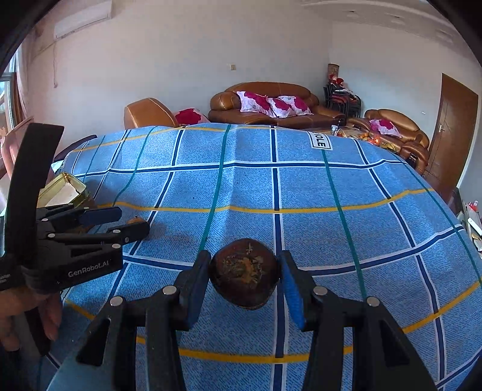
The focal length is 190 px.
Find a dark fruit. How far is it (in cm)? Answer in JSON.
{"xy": [245, 273], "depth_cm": 10.0}
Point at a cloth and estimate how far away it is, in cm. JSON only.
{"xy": [301, 186], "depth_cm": 22.7}
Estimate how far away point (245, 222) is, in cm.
19.9
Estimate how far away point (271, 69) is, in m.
2.419
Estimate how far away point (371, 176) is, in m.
0.224
